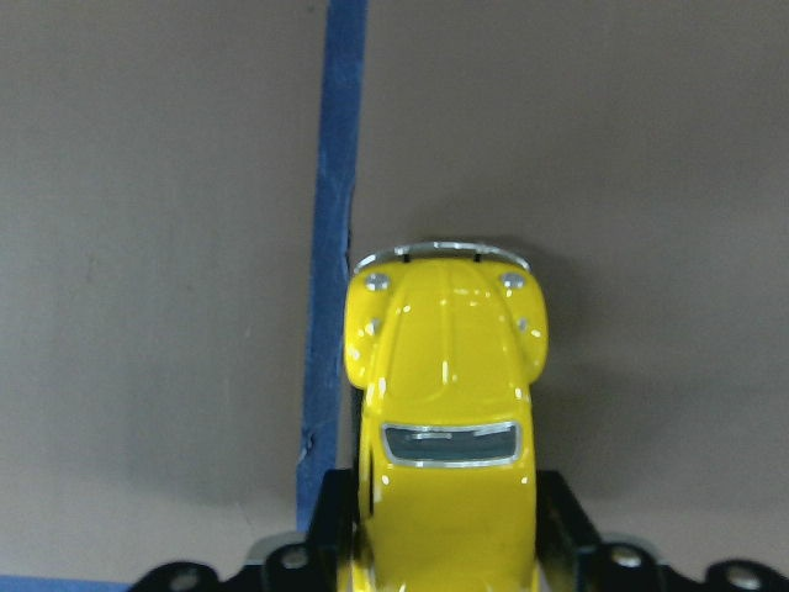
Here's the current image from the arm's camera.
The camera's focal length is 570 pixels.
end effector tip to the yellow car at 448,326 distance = 59 mm.
